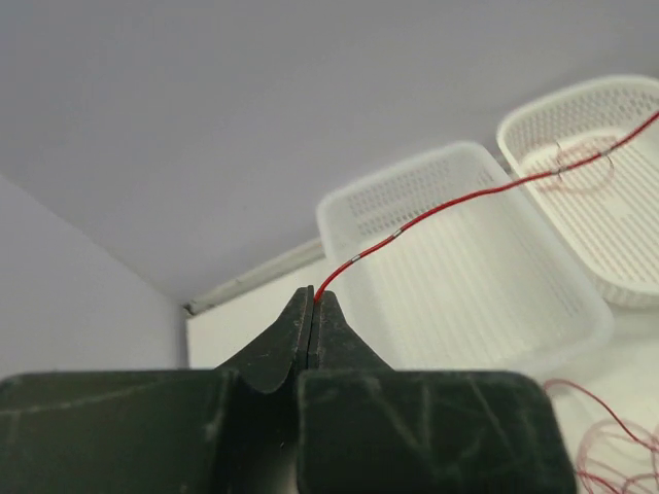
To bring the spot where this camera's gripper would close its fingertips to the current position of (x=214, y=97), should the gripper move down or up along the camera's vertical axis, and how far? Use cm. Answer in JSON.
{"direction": "up", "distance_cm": 20.5}

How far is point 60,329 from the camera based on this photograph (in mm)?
462

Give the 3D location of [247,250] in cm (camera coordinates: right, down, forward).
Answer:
(-14.7, -0.4, 69.8)

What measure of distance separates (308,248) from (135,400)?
661 millimetres

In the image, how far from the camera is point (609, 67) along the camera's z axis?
0.642 meters

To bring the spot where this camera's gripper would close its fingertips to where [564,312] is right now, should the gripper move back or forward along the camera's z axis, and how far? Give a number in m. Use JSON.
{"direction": "forward", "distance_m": 0.291}

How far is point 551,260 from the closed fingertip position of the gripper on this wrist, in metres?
0.391

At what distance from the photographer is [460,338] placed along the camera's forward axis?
20.44 inches

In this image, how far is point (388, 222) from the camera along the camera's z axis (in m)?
0.660

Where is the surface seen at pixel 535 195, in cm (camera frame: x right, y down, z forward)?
(26.0, -7.4, 51.3)

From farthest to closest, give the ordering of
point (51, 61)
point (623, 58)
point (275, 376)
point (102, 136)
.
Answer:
point (623, 58)
point (102, 136)
point (51, 61)
point (275, 376)

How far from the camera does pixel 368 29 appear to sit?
0.483 meters

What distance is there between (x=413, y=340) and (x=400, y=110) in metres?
0.326

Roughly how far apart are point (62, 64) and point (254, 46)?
20.0 cm

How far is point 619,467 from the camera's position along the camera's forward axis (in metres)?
0.401

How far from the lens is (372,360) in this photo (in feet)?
0.270

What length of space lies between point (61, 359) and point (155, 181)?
0.811 ft

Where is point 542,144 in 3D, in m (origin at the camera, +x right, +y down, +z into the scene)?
(0.341, -0.176, 0.651)

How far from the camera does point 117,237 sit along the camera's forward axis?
1.949ft

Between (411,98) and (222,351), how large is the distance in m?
0.472

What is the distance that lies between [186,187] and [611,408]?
23.10 inches

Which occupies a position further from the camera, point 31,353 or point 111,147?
point 111,147

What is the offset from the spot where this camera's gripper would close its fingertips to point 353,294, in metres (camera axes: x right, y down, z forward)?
(0.034, 0.040, 0.390)

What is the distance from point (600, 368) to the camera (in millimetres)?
455

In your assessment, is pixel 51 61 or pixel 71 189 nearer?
pixel 51 61

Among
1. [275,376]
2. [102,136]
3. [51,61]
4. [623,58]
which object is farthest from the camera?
[623,58]

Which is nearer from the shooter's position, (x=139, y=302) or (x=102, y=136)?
(x=102, y=136)
